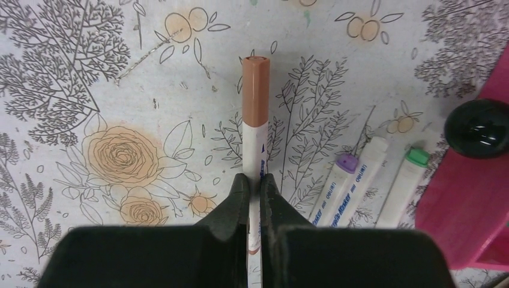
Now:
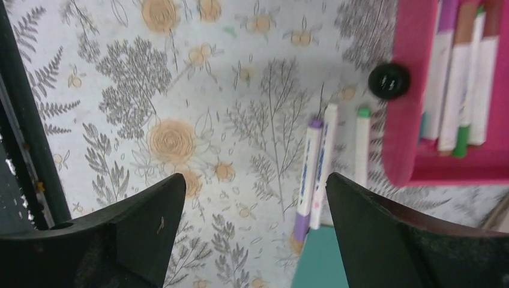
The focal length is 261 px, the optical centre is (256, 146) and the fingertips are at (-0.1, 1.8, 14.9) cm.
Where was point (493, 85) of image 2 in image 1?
out of view
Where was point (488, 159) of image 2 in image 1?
out of view
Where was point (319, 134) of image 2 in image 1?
[350, 178]
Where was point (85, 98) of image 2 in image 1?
out of view
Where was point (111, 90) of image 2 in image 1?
[12, 61]
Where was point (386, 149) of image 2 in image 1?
[429, 201]
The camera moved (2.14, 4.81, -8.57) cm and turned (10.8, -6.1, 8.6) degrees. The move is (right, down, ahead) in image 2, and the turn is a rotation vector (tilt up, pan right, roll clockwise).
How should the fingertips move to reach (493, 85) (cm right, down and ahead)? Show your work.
In image 1: out of view, so can't triangulate
Depth by eye ≈ 22.1 cm
Right of the camera ≈ 20.4 cm
Down from the camera ≈ -5.3 cm
Offset = (right, down, depth) − fingertips = (20.4, -5.3, 22.1) − (-0.1, 1.8, 14.9) = (20.5, -7.1, 7.2) cm
Would closing now pinch that exact spot? no
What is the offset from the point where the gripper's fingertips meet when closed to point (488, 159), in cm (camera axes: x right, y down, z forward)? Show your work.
In image 1: out of view, so can't triangulate
Depth by eye ≈ 23.7 cm
Right of the camera ≈ 21.4 cm
Down from the camera ≈ 1.1 cm
Offset = (right, down, depth) − fingertips = (21.4, 1.1, 23.7) − (-0.1, 1.8, 14.9) = (21.5, -0.7, 8.8) cm
Would closing now pinch that exact spot? no
